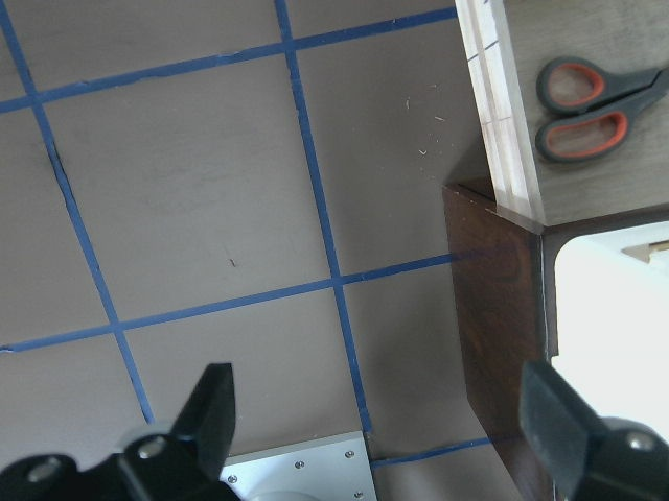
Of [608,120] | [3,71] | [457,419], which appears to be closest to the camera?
[608,120]

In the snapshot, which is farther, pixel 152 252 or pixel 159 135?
pixel 152 252

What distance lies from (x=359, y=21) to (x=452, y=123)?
0.129m

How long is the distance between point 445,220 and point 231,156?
22.4 centimetres

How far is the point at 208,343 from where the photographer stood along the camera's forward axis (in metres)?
0.527

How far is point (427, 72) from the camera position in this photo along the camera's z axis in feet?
1.514

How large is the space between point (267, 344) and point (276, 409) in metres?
0.083

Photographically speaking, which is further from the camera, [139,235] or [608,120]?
[139,235]

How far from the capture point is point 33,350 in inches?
20.27

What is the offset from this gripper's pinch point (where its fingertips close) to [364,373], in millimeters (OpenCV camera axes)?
(12, 102, 392)

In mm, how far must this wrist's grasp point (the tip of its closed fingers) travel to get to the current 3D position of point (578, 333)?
197

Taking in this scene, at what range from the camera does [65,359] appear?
52.0 cm

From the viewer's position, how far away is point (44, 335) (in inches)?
20.09

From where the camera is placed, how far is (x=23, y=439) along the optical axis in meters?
0.545

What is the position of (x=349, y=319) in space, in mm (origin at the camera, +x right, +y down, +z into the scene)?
(7, 77, 531)

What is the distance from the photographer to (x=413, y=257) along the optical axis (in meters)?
0.515

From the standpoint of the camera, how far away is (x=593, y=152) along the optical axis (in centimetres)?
36.3

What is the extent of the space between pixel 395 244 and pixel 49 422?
43.0cm

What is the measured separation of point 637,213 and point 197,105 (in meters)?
0.370

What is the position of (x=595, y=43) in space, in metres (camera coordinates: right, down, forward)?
(0.185, -0.151, 0.357)

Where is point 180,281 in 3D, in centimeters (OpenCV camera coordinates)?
(-16.8, 3.4, 50.4)

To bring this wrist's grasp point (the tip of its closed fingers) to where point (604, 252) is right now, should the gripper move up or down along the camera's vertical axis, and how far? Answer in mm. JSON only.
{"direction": "up", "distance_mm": 37}

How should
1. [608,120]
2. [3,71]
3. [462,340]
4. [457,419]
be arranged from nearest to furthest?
[608,120], [3,71], [462,340], [457,419]

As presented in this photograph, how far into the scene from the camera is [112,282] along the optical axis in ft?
1.638

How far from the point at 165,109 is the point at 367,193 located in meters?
0.207

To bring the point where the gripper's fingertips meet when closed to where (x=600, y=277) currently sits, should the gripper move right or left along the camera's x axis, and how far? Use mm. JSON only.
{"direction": "right", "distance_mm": 134}

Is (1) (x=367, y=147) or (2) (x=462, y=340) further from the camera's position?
(2) (x=462, y=340)
